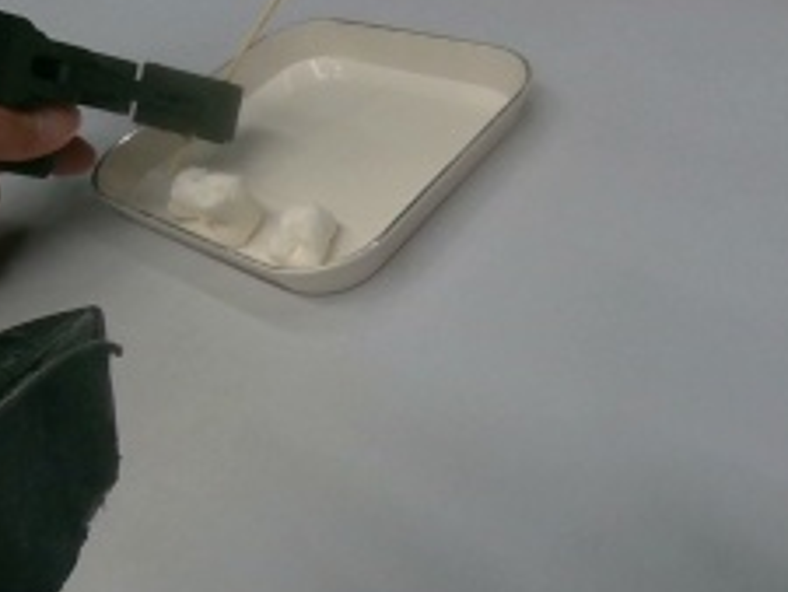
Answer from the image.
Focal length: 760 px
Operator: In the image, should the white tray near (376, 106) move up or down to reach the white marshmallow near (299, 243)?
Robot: down
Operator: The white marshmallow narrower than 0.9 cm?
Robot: no
